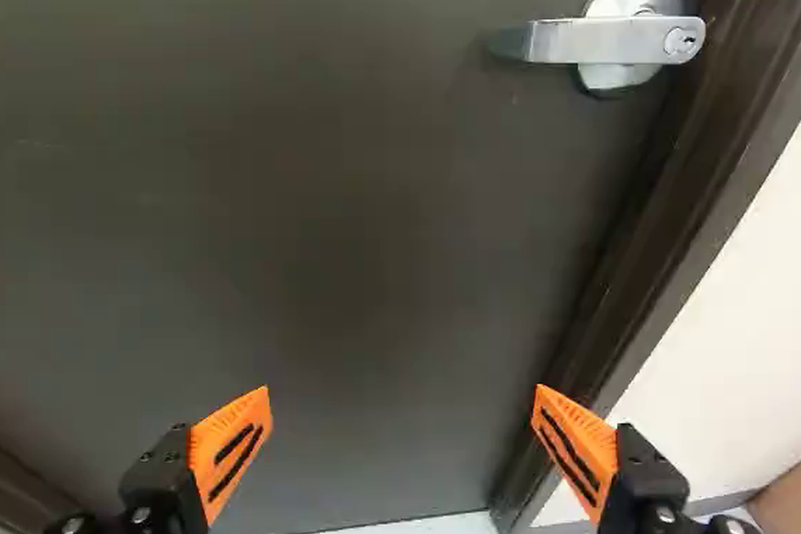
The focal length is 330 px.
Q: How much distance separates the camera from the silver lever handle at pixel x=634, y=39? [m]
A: Maybe 0.214 meters.
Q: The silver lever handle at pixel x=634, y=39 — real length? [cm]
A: It's about 14.6 centimeters long.
